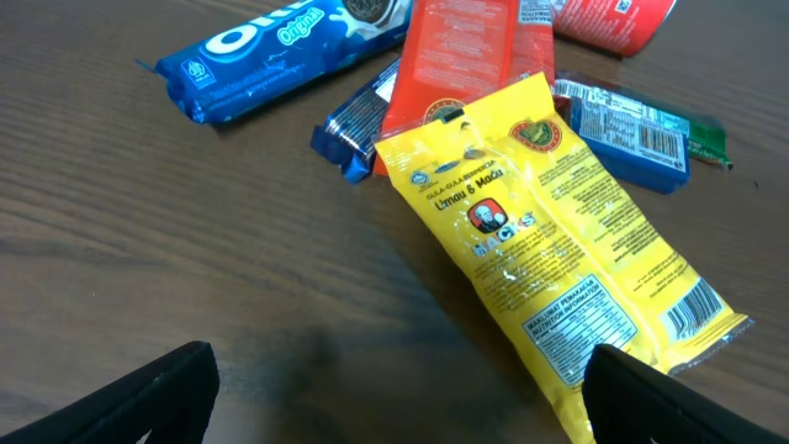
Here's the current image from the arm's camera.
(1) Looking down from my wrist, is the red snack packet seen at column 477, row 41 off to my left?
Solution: No
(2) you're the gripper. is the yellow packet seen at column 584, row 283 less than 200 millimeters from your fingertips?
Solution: Yes
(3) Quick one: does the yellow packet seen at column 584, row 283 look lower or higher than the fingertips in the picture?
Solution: Higher
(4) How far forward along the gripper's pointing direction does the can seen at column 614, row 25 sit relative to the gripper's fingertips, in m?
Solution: 0.238 meters
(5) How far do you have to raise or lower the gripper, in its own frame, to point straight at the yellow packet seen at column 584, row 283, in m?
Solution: Down by 0.030 meters
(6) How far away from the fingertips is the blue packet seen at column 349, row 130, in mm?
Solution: 149 millimeters
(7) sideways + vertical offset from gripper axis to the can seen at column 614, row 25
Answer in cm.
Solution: Right by 15.1 centimeters, up by 7.4 centimeters
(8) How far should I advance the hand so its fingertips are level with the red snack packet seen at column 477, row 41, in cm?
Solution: 18.2 centimeters
